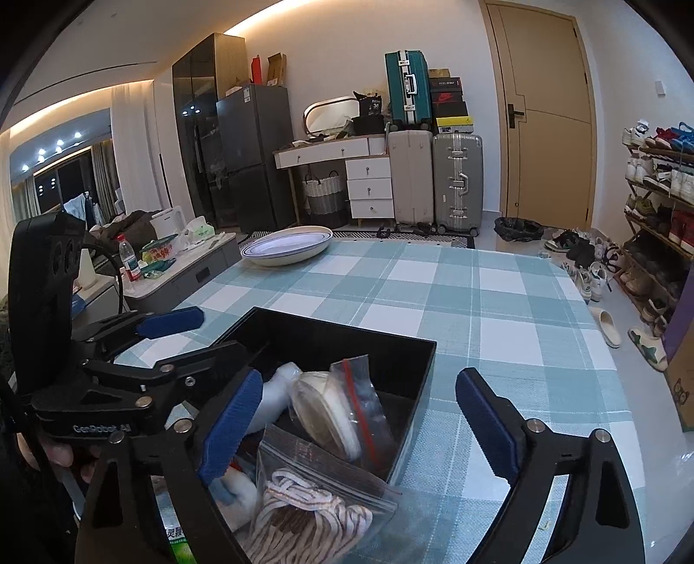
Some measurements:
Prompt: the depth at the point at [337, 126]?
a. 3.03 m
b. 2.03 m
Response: b

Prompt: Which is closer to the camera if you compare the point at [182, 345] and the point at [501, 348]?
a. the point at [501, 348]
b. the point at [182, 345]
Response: a

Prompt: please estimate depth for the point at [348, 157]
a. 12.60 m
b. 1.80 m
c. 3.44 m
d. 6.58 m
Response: b

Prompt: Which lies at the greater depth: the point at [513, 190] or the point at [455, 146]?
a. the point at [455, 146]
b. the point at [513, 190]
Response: b

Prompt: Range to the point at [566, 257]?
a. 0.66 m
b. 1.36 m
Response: b

